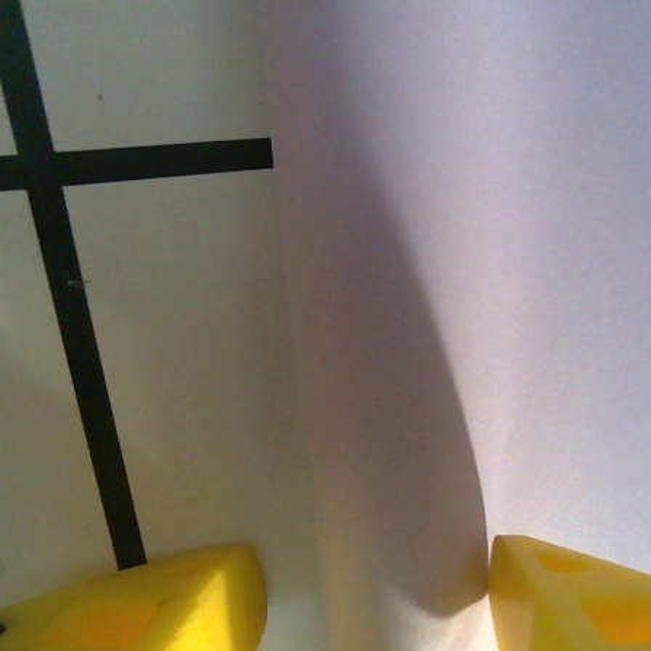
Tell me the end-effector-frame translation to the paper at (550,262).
right 0.031 m, up 0.043 m, forward 0.026 m
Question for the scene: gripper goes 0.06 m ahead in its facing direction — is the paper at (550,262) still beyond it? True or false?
false
